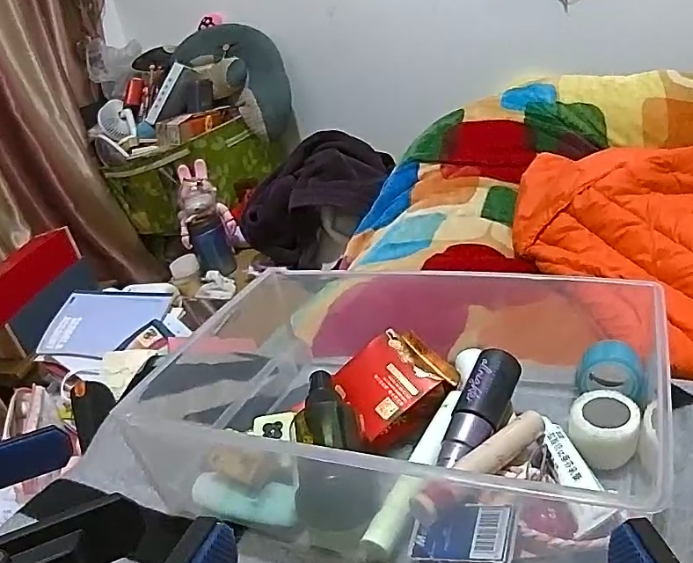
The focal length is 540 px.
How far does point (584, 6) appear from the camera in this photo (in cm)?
141.1

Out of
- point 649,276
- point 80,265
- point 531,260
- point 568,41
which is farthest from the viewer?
point 568,41

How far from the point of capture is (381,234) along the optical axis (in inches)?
34.04

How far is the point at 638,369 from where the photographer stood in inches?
10.45

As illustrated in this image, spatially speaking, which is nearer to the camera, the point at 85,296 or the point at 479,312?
the point at 479,312

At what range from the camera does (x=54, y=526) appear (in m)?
0.125

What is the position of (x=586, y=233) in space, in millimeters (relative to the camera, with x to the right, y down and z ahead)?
(266, -62, 571)

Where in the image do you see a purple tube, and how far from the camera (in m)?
(483, 400), 0.266 m

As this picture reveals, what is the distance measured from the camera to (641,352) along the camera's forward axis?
0.277 metres

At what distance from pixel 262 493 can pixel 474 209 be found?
0.611 metres

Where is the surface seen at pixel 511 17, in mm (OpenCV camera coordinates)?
(484, -866, 1536)

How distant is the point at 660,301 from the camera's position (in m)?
0.248

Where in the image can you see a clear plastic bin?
[660,409]

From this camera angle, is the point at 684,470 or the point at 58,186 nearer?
the point at 684,470

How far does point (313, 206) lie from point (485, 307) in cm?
78.5

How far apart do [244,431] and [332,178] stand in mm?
812

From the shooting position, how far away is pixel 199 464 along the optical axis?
0.246 m

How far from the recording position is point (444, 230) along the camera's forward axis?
2.431 ft

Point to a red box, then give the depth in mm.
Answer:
(397, 383), 302 mm

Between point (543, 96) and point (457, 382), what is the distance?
0.753m
